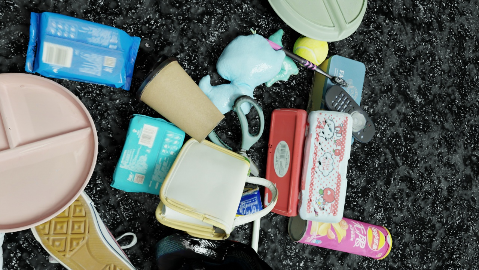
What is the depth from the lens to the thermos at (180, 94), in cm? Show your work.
Opposite edges: (150, 72), (210, 132)
Real size parallel to the image plane ≈ 13.7 cm
Size in pixels = √((210 − 150)² + (132 − 72)²) = 85 px
Focal length ≈ 340 px
Depth = focal length × real size / size in pixels = 340 × 13.7 / 85 = 54.8 cm
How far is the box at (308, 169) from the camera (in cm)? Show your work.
Opposite edges: (316, 110), (316, 221)
Real size parallel to the image plane ≈ 20.3 cm
Size in pixels = 221 − 110 = 111 px
Depth = focal length × real size / size in pixels = 340 × 20.3 / 111 = 62.2 cm
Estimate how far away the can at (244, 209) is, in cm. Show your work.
Opposite edges: (257, 185), (220, 233)
Real size parallel to the image plane ≈ 10.8 cm
Size in pixels = √((257 − 220)² + (233 − 185)²) = 61 px
Depth = focal length × real size / size in pixels = 340 × 10.8 / 61 = 60.2 cm
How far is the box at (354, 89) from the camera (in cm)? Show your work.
Opposite edges: (312, 82), (363, 82)
Real size parallel to the image plane ≈ 10.4 cm
Size in pixels = 363 − 312 = 51 px
Depth = focal length × real size / size in pixels = 340 × 10.4 / 51 = 69.3 cm
